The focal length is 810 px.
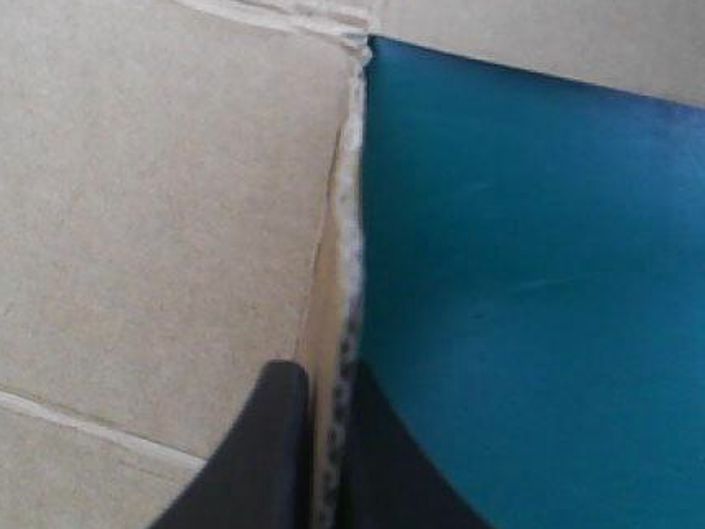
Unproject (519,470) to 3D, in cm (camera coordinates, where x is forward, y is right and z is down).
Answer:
(17.0, 3.3, 4.1)

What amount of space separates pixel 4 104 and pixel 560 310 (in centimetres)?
12.2

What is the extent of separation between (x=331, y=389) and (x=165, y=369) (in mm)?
83

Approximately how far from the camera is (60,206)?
0.17m

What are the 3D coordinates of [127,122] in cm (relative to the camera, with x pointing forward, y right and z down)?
(16.4, -4.6, -2.9)

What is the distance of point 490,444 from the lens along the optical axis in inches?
6.69

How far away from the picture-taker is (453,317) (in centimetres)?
16.3

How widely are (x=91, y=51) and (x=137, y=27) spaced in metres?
0.01

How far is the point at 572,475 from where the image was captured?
168mm

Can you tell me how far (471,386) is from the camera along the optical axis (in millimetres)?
167

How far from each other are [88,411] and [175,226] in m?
0.05

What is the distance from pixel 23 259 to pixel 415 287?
88mm

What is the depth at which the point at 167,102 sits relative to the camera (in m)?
0.16

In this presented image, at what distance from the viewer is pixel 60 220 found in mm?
174

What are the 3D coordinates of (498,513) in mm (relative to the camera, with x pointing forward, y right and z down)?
(174, 30, 51)

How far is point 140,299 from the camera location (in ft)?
0.58

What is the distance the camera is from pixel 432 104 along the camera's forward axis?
0.15 meters
